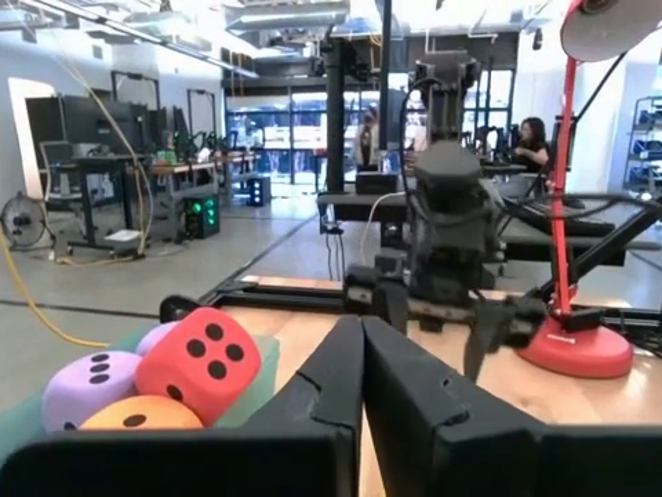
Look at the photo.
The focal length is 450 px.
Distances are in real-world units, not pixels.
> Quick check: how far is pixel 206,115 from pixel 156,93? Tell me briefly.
About 0.62 metres.
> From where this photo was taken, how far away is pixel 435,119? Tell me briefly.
Approximately 0.56 metres.
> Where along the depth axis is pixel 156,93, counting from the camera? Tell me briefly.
It's 5.21 metres away.
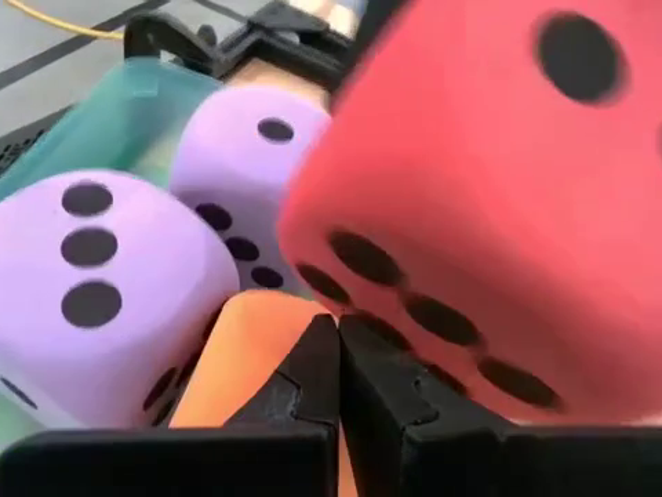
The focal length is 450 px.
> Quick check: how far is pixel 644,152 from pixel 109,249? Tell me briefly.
About 0.13 metres.
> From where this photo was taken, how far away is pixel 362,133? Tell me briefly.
Approximately 0.07 metres.
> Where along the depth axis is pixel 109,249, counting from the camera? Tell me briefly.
It's 0.13 metres away.
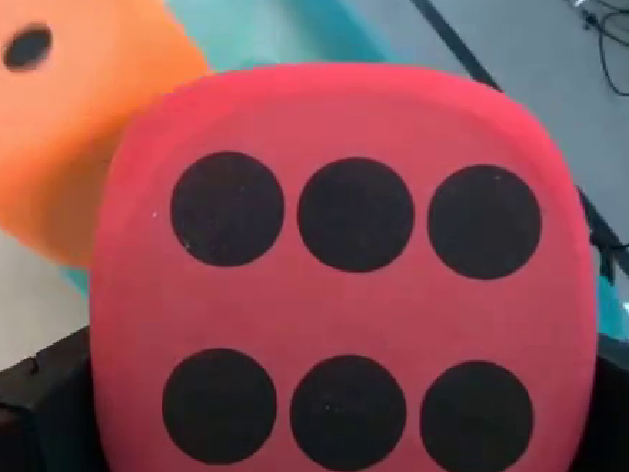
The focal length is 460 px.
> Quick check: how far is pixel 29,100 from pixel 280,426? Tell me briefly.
About 0.12 metres.
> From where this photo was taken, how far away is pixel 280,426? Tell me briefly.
Approximately 0.07 metres.
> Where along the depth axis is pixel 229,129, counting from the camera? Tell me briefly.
It's 0.06 metres away.
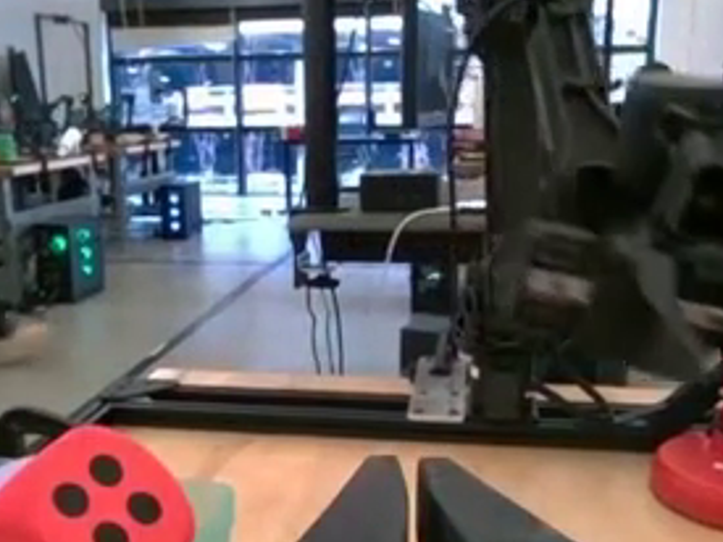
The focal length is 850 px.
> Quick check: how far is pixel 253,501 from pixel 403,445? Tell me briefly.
About 0.16 metres.
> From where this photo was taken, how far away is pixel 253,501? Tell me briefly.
Approximately 0.63 metres.
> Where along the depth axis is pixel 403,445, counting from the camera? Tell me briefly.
It's 0.73 metres away.
